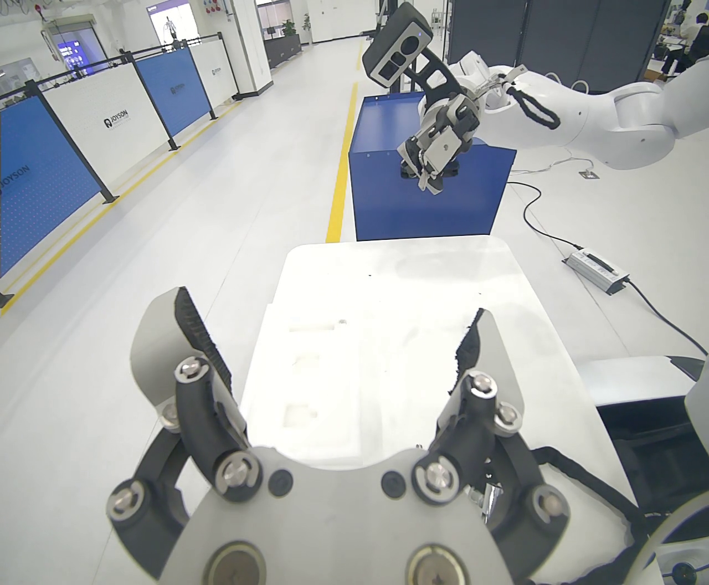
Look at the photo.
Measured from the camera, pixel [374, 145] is 2.3 feet away.
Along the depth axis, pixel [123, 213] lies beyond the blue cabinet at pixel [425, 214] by 5.8 feet.
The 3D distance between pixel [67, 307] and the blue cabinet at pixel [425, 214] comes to 7.6 feet.
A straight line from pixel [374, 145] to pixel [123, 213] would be 9.5 feet long.
